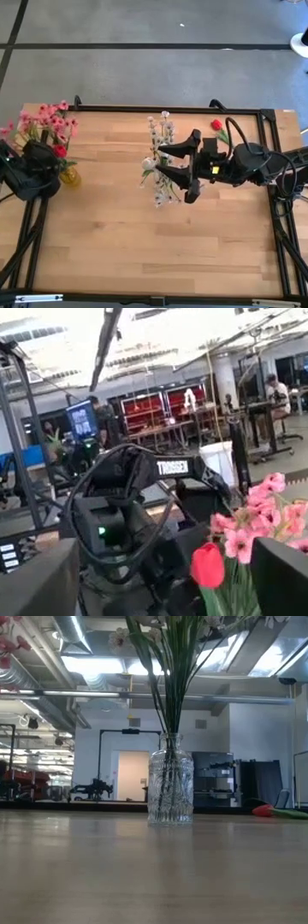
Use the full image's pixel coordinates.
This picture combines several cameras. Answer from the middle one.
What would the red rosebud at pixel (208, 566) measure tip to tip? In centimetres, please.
5.6 centimetres
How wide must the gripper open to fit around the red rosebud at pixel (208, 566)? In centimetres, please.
3.7 centimetres
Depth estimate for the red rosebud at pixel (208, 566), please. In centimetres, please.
43.0 centimetres
